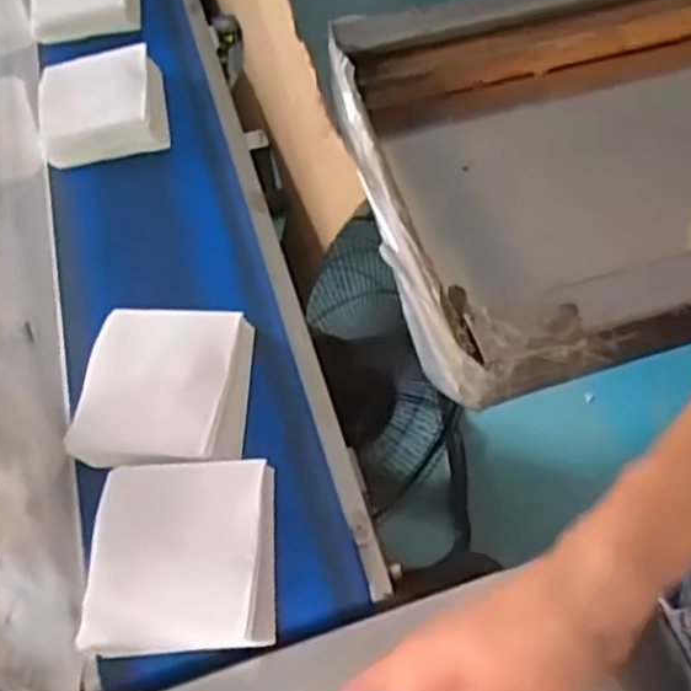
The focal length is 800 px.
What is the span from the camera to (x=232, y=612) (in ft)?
1.337

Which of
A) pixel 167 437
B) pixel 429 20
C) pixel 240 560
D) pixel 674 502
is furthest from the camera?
pixel 429 20

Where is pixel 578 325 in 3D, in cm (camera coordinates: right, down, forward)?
(12.3, -1.1, 41.7)

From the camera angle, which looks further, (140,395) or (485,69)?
(485,69)

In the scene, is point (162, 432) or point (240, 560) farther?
point (162, 432)

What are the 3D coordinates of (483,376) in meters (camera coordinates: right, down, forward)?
(0.073, 0.016, 0.421)

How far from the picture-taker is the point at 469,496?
4.115ft

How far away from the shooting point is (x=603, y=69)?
611 mm

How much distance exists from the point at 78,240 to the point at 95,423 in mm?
189

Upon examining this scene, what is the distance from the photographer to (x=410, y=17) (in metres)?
0.574

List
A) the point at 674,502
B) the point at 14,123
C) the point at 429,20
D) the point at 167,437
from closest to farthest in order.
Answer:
the point at 674,502
the point at 167,437
the point at 429,20
the point at 14,123

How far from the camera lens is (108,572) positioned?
1.401 ft

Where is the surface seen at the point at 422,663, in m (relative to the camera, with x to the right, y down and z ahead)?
(0.031, 0.128, 0.327)

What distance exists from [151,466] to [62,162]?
295 mm

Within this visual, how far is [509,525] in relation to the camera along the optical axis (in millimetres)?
1256

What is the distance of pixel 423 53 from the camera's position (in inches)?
22.75

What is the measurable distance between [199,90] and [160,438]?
0.334 meters

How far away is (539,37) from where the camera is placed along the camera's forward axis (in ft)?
1.925

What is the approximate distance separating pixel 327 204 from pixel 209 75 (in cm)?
19.9

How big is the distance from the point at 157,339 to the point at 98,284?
0.355 feet

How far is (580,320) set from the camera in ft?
1.366

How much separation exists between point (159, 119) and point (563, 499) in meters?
0.890

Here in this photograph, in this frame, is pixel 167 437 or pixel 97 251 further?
pixel 97 251
